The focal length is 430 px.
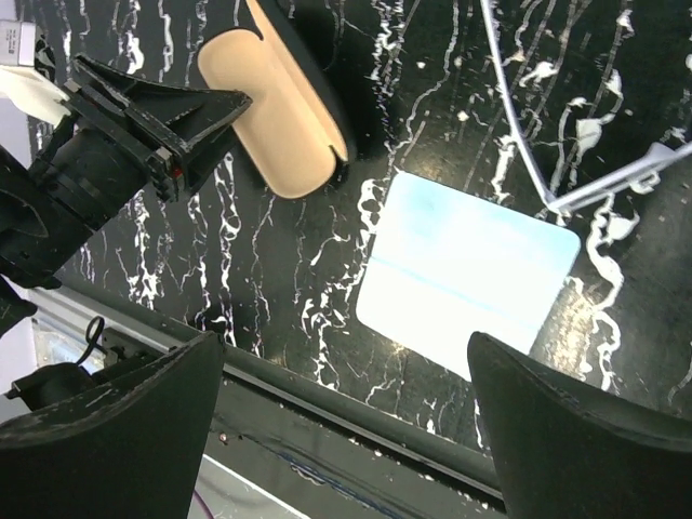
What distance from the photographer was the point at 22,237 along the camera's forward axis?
10.67 inches

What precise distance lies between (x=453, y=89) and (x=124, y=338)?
49.8 cm

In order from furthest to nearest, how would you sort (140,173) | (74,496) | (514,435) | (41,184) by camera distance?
(140,173)
(41,184)
(514,435)
(74,496)

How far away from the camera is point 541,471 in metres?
0.094

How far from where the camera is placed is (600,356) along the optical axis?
0.944 ft

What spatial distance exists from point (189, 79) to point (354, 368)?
0.322 m

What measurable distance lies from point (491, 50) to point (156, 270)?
1.415 ft

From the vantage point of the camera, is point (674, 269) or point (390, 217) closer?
point (674, 269)

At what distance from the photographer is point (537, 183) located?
0.920 feet

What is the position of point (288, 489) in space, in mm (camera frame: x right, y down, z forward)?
(-71, 257, 480)

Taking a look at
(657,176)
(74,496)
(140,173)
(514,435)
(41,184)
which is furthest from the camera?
(140,173)

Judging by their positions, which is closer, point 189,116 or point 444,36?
point 444,36

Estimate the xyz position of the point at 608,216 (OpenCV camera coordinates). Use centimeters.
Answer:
(16.3, -3.0, 26.6)

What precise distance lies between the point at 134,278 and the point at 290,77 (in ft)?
1.170

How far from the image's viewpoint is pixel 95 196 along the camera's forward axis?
0.950 ft

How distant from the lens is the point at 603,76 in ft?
0.818

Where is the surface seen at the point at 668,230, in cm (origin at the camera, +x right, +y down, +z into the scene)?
(19.2, -2.0, 25.2)

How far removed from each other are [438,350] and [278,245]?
17.6cm

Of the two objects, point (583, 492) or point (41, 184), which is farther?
point (41, 184)

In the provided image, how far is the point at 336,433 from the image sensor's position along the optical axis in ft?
1.392

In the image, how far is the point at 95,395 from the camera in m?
0.089

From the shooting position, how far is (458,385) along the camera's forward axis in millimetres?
347

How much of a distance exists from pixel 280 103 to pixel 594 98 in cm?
22.2
